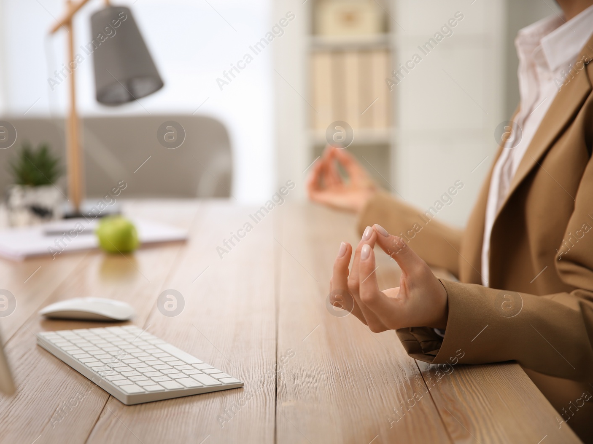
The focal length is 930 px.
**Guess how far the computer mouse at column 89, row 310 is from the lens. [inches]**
around 42.1 inches

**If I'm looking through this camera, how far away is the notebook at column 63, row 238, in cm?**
around 144.7 centimeters

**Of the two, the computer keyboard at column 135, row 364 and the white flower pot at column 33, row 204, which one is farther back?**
the white flower pot

